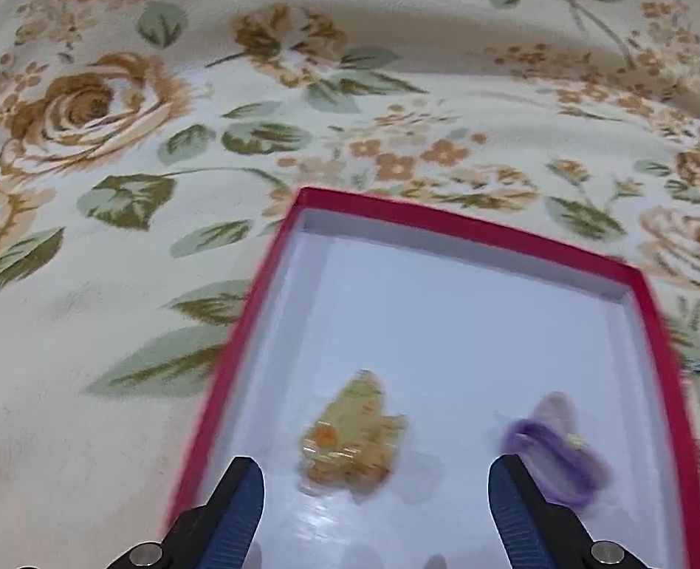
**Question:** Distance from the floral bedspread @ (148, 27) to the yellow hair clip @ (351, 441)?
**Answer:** 38.8 cm

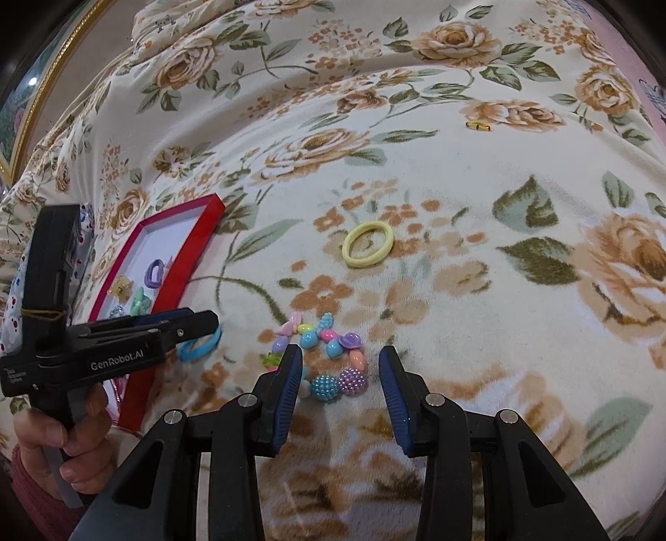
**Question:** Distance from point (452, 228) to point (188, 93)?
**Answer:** 60.1 cm

